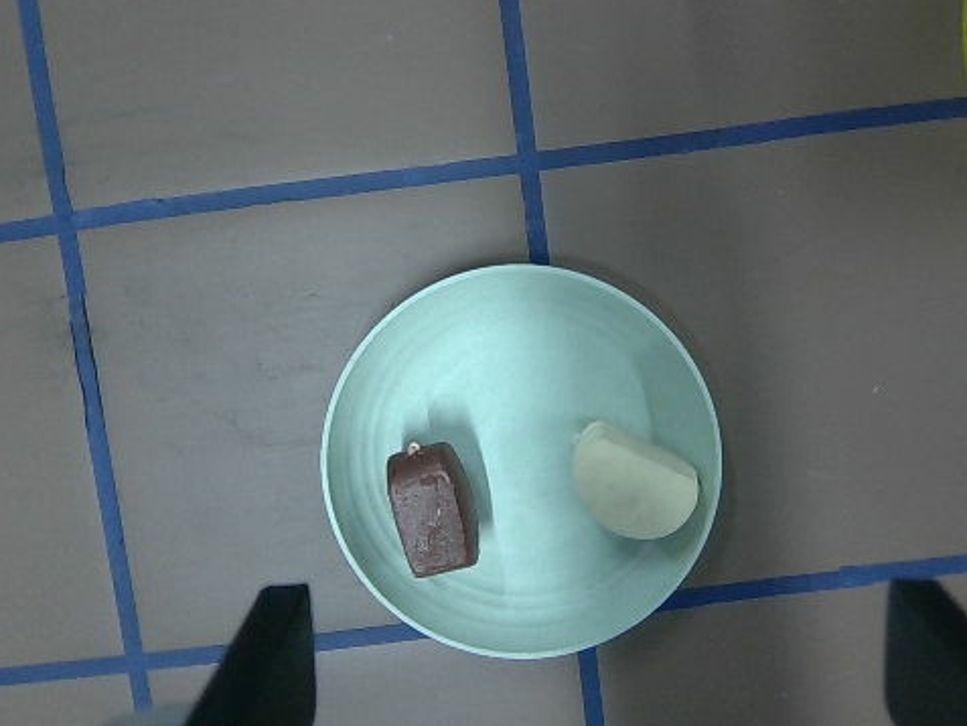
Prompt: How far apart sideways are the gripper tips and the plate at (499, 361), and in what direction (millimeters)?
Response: About 26mm left.

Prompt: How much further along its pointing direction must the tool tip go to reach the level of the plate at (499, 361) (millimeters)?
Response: 323mm in the pointing direction.

